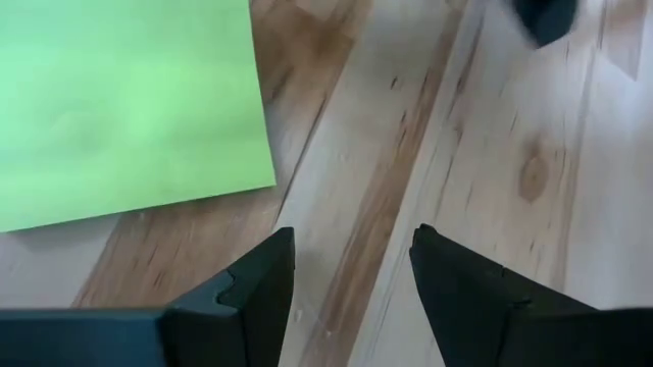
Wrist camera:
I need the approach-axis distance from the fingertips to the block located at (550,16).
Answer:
around 1.3in
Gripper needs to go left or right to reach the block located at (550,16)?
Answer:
right
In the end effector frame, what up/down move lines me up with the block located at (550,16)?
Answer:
2.8in up
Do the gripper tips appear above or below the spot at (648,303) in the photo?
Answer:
above
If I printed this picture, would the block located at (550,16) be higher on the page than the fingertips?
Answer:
yes
